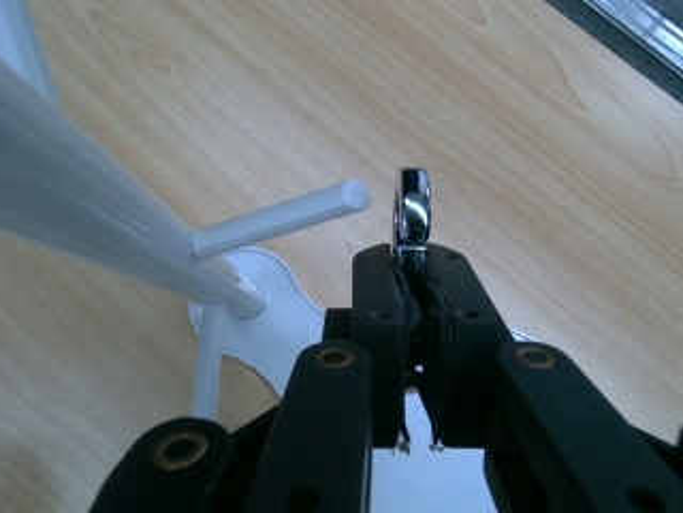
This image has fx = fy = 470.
How far off is point <605, 274> from whoever took this picture in meters? -> ~0.264 metres
Locate a white peg and estimate the distance from the camera (meters). -> <280, 221>, 0.110 metres
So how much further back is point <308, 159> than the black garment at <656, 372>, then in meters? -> I can't answer that: there isn't a black garment in the photo.
